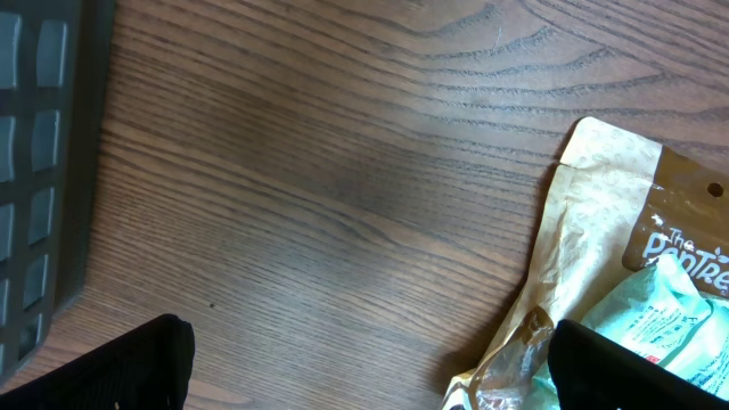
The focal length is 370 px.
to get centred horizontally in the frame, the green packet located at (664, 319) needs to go left.
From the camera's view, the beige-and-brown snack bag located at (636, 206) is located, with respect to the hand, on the right.
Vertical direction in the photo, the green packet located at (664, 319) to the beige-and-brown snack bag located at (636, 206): up.
